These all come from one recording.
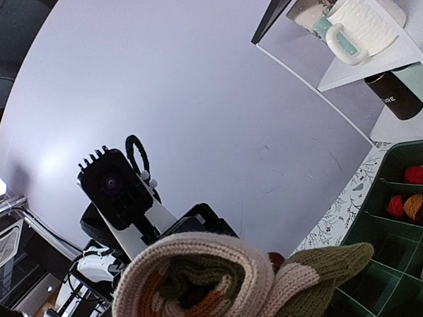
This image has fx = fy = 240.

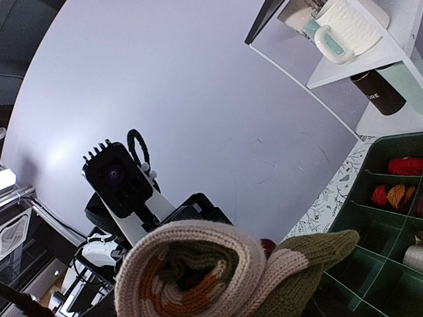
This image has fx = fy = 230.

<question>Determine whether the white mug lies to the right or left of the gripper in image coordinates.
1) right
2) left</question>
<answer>1</answer>
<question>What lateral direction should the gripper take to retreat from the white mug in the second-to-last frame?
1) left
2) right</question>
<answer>1</answer>
